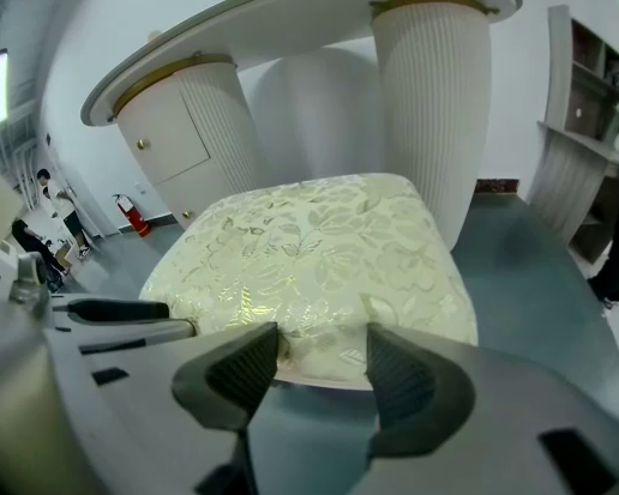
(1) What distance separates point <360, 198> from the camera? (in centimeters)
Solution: Roughly 16.6 centimeters from the viewpoint.
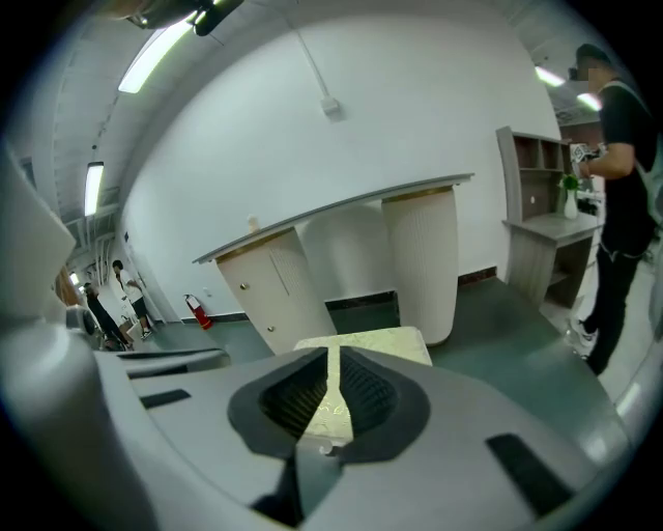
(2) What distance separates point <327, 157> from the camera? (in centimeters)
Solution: Roughly 79.8 centimeters from the viewpoint.
